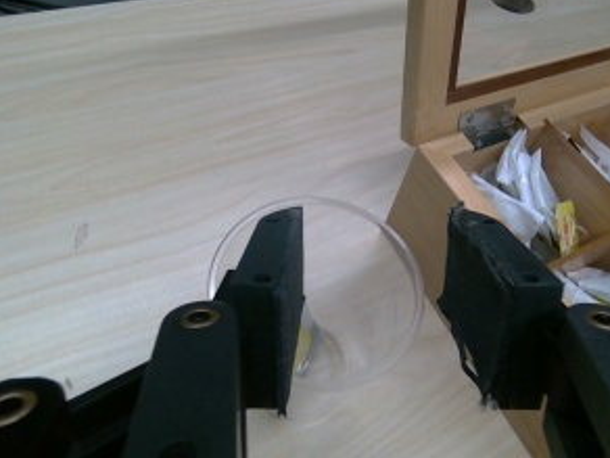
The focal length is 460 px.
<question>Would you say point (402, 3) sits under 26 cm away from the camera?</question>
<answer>nope</answer>
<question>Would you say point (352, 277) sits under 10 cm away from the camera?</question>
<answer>nope</answer>
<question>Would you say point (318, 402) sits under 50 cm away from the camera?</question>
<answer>yep</answer>
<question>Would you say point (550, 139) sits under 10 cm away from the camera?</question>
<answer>nope</answer>
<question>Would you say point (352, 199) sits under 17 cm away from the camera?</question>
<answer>nope</answer>
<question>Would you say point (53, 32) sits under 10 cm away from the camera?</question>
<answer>nope</answer>
